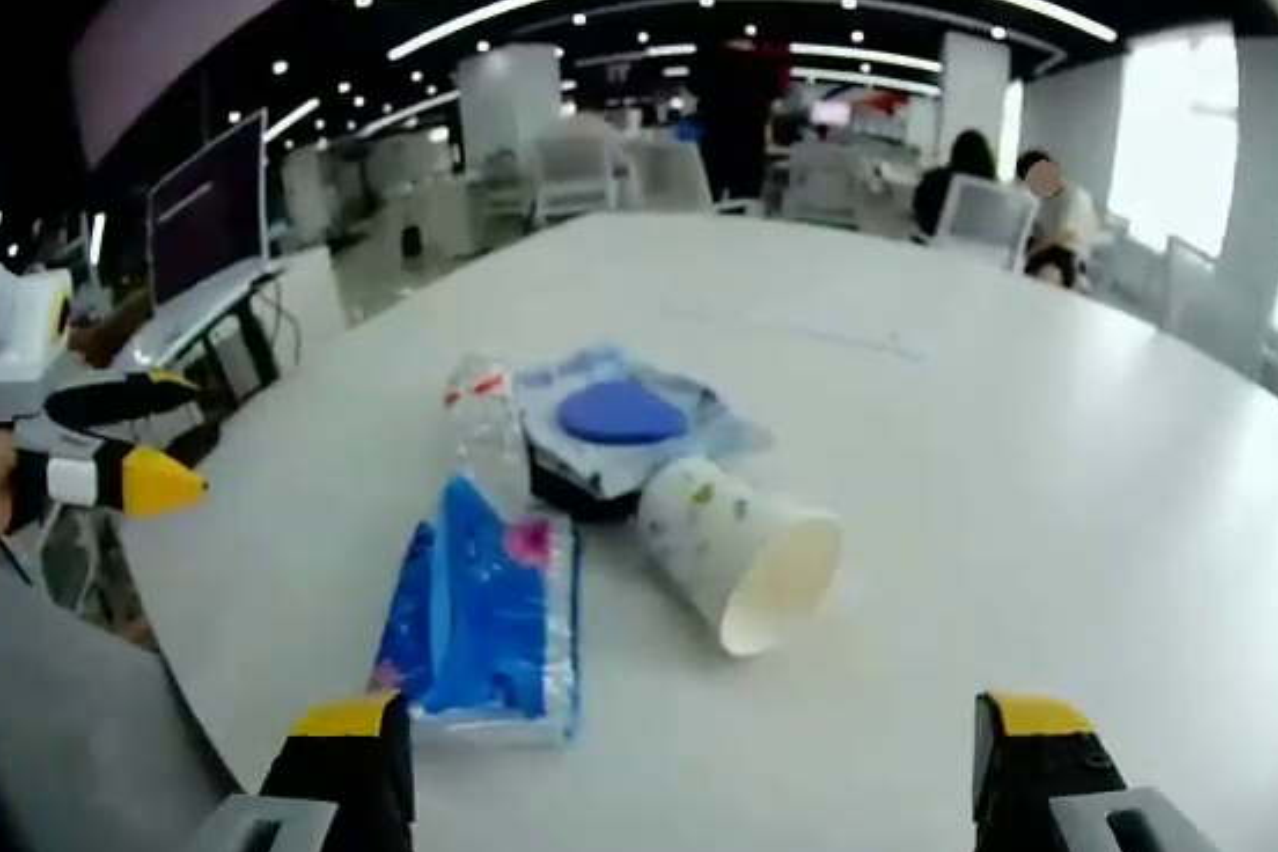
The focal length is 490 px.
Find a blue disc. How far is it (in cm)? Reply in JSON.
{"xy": [614, 413], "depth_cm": 31.7}
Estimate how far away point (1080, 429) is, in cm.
35.3
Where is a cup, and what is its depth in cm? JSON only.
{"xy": [753, 554], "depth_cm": 18.0}
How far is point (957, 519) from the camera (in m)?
0.274
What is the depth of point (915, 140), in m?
3.920
